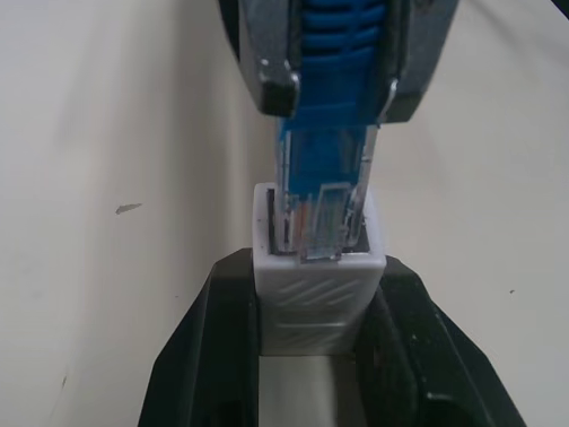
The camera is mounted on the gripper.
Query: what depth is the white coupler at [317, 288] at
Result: 7.1cm
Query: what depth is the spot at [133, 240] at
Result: 11.2cm
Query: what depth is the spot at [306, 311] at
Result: 7.6cm
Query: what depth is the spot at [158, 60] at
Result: 17.0cm
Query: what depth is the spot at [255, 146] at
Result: 13.8cm
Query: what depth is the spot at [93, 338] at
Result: 9.5cm
